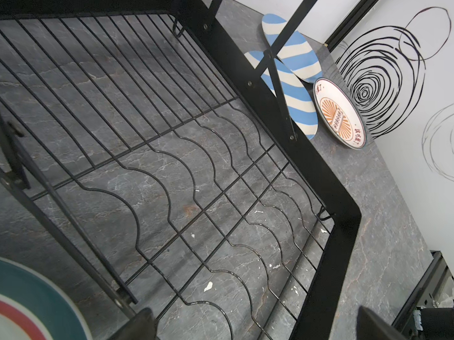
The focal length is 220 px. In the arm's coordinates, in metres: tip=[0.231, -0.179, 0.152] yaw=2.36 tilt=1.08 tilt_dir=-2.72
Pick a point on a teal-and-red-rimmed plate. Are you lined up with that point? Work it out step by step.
Teal-and-red-rimmed plate: pixel (19, 332)
Where the gripper would land, going straight down: (170, 315)
Offset right in the image ≈ -0.098 m
Offset up in the image ≈ -0.010 m
Image right, in the arm's axes = (cos(yaw), sin(yaw)) = (cos(2.36), sin(2.36)) = (-0.710, 0.704)
Image up, in the arm's axes = (-sin(yaw), cos(yaw)) = (-0.704, -0.710)
Move = offset right × image right + offset up × image up = -0.098 × (-0.710, 0.704) + (-0.010) × (-0.704, -0.710) = (0.077, -0.062) m
New position = tip + move = (0.231, -0.179) + (0.077, -0.062) = (0.308, -0.241) m
Length of the move = √(0.077² + (-0.062)²) = 0.099 m
Lined up (within 0.02 m)? 0.099 ≥ 0.02, so no
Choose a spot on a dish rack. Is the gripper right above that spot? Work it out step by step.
Dish rack: pixel (140, 140)
Where the gripper would land, going straight down: (170, 315)
Offset right in the image ≈ -0.065 m
Offset up in the image ≈ 0.159 m
Image right, in the arm's axes = (cos(yaw), sin(yaw)) = (cos(2.36), sin(2.36)) = (-0.710, 0.704)
Image up, in the arm's axes = (-sin(yaw), cos(yaw)) = (-0.704, -0.710)
Move = offset right × image right + offset up × image up = -0.065 × (-0.710, 0.704) + 0.159 × (-0.704, -0.710) = (-0.066, -0.159) m
New position = tip + move = (0.231, -0.179) + (-0.066, -0.159) = (0.165, -0.338) m
Length of the move = √((-0.066)² + (-0.159)²) = 0.172 m
Lined up (within 0.02 m)? 0.172 ≥ 0.02, so no
